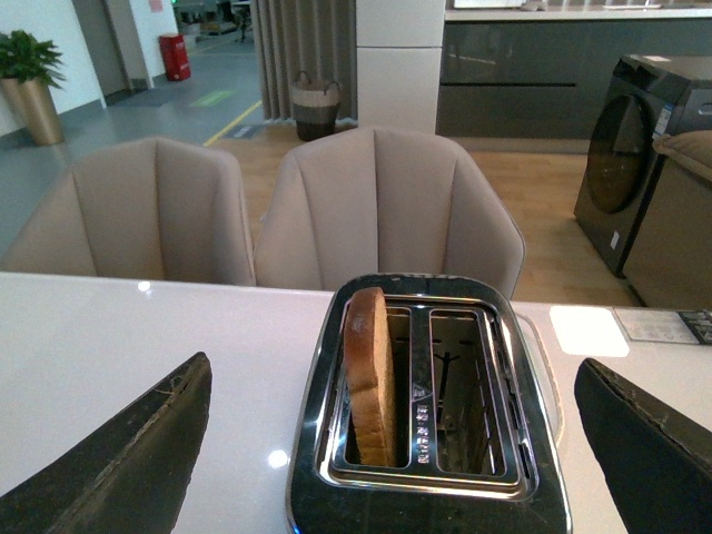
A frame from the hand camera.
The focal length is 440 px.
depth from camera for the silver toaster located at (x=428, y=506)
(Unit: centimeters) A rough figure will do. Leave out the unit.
22
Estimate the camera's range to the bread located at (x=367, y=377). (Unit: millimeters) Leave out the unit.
253
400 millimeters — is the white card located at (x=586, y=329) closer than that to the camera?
nope
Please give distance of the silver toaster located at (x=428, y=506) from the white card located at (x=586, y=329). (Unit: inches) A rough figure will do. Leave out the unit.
20
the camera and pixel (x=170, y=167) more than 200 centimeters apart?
nope
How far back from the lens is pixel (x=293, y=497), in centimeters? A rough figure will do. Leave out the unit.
23
